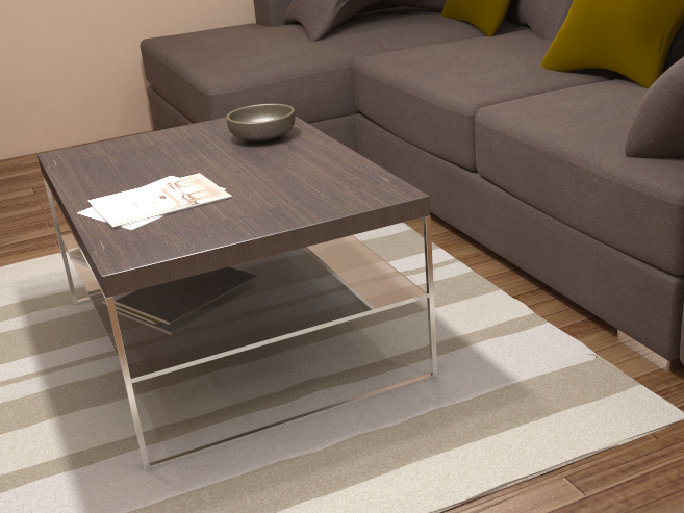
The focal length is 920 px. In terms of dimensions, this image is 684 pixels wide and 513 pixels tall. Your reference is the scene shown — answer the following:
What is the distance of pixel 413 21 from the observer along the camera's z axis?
447cm

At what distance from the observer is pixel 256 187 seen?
258 cm

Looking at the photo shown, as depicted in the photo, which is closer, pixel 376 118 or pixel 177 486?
pixel 177 486

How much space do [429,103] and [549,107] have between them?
52 centimetres

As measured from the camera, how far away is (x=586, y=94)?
3.14 metres

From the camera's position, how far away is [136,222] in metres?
2.41

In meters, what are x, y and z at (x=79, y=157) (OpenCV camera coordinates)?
(-0.84, -0.32, 2.98)

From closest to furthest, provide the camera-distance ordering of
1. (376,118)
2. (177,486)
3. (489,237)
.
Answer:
1. (177,486)
2. (489,237)
3. (376,118)

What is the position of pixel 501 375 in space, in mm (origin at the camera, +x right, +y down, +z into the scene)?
(453, 338, 2612)

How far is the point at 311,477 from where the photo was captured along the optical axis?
2.26m

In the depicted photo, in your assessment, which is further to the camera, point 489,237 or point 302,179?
point 489,237

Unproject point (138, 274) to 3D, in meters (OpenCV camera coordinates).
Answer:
(-0.47, 0.04, 2.15)

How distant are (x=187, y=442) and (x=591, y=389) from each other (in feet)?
3.62

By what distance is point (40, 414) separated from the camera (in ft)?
8.62

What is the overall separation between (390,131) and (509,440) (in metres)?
1.79

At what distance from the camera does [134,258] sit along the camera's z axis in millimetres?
2196

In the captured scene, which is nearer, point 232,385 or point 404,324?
point 232,385

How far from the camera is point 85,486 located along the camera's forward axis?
90.9 inches

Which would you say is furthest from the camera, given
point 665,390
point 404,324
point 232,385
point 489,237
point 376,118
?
point 376,118

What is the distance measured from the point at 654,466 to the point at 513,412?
39cm

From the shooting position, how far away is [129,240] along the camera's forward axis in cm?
230

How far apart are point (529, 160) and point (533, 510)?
47.3 inches

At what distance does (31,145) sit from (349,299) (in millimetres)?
3099
